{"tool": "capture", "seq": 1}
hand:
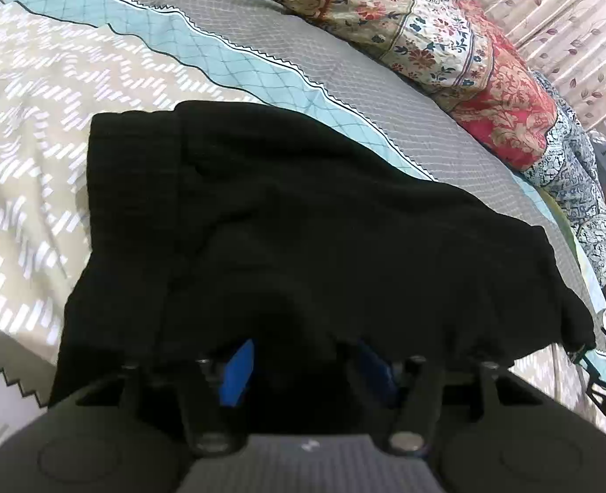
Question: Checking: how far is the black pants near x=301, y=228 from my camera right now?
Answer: 19.4 centimetres.

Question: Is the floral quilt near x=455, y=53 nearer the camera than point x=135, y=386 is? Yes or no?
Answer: No.

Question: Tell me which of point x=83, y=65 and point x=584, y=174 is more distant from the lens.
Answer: Point x=584, y=174.

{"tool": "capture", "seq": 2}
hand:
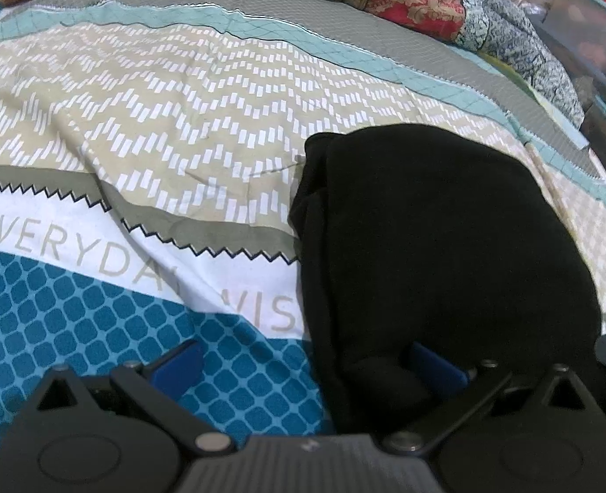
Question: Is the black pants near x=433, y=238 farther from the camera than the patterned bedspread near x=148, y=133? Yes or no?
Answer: No.

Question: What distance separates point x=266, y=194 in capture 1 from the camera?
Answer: 18.8 centimetres.

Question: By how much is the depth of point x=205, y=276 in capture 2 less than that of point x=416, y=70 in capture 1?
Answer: 29.8 centimetres.

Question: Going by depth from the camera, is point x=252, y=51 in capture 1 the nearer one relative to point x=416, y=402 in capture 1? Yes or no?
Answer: No.

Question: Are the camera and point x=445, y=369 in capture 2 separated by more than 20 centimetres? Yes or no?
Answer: No.

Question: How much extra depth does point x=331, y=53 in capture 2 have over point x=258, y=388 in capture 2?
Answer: 22.1 centimetres.

